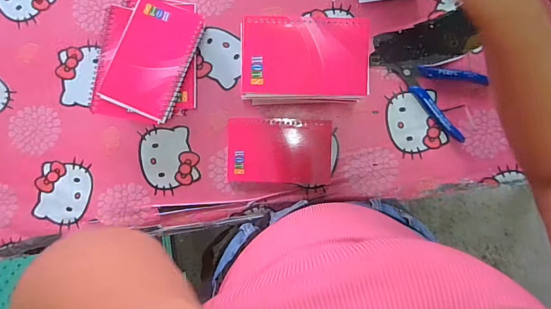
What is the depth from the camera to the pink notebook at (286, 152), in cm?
44.8
